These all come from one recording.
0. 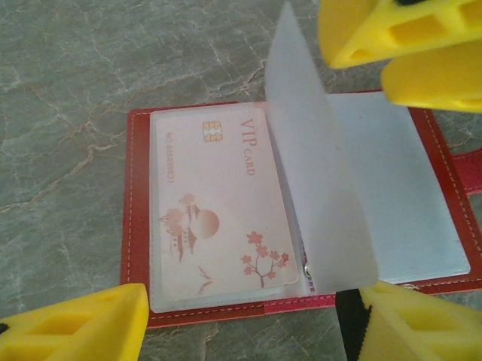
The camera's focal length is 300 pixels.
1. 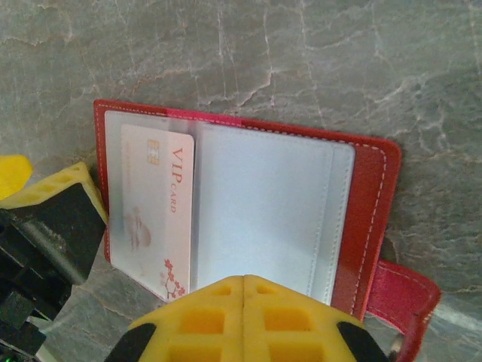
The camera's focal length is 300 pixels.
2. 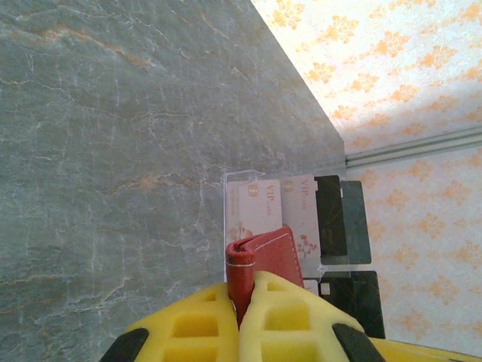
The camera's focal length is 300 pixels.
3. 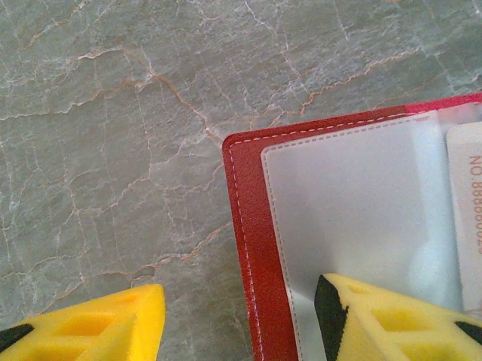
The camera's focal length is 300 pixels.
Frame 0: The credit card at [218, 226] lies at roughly 5.0 inches from the camera.
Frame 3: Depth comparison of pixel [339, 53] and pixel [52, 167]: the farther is pixel [52, 167].
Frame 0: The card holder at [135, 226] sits 5.1 inches from the camera.
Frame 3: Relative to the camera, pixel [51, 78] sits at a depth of 5.5 inches.
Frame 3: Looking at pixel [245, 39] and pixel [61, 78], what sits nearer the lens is pixel [245, 39].
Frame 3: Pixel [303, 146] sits 3.7 inches from the camera.
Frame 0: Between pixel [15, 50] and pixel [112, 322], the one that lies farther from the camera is pixel [15, 50].
